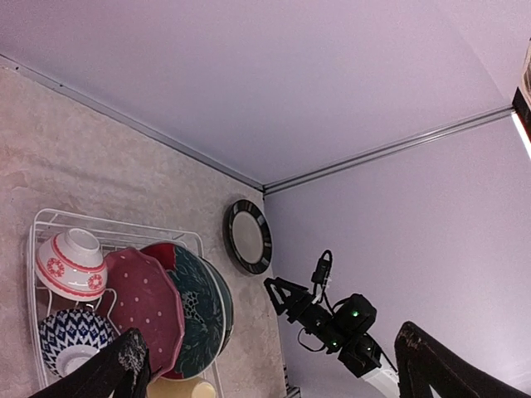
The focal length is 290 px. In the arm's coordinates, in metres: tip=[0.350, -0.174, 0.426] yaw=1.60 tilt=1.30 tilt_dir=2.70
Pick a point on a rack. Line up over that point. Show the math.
Rack: at (48, 304)
Where the gripper would land: (13, 324)
Error right in the picture ≈ 0.024 m
Error up in the picture ≈ 0.036 m
Picture right, in the arm's axes = (cos(yaw), sin(yaw)) = (cos(1.60), sin(1.60)) = (-0.029, 1.000)
Picture up, in the arm's axes = (-sin(yaw), cos(yaw)) = (-1.000, -0.029)
Move = error right * picture right + error up * picture up = 0.024 * (-0.029, 1.000) + 0.036 * (-1.000, -0.029) = (-0.037, 0.023) m
Goal = tip + move = (0.350, -0.174) + (-0.037, 0.023) = (0.313, -0.151) m
Distance to move = sqrt((-0.037)^2 + 0.023^2) = 0.044 m
Lined up before the move (within 0.02 m)? 0.044 >= 0.02, so no
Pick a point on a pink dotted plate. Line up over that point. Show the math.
Pink dotted plate: at (148, 306)
Where the gripper would land: (13, 324)
Error right in the picture ≈ 0.151 m
Error up in the picture ≈ 0.069 m
Picture right, in the arm's axes = (cos(yaw), sin(yaw)) = (cos(1.60), sin(1.60)) = (-0.029, 1.000)
Picture up, in the arm's axes = (-sin(yaw), cos(yaw)) = (-1.000, -0.029)
Move = error right * picture right + error up * picture up = 0.151 * (-0.029, 1.000) + 0.069 * (-1.000, -0.029) = (-0.073, 0.149) m
Goal = tip + move = (0.350, -0.174) + (-0.073, 0.149) = (0.277, -0.025) m
Distance to move = sqrt((-0.073)^2 + 0.149^2) = 0.166 m
Lined up before the move (within 0.02 m)? 0.166 >= 0.02, so no
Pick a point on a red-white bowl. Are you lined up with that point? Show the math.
Red-white bowl: at (70, 269)
Where the gripper would land: (13, 324)
Error right in the picture ≈ 0.033 m
Error up in the picture ≈ 0.085 m
Picture right, in the arm's axes = (cos(yaw), sin(yaw)) = (cos(1.60), sin(1.60)) = (-0.029, 1.000)
Picture up, in the arm's axes = (-sin(yaw), cos(yaw)) = (-1.000, -0.029)
Move = error right * picture right + error up * picture up = 0.033 * (-0.029, 1.000) + 0.085 * (-1.000, -0.029) = (-0.086, 0.031) m
Goal = tip + move = (0.350, -0.174) + (-0.086, 0.031) = (0.264, -0.143) m
Distance to move = sqrt((-0.086)^2 + 0.031^2) = 0.091 m
Lined up (within 0.02 m)? 0.091 >= 0.02, so no
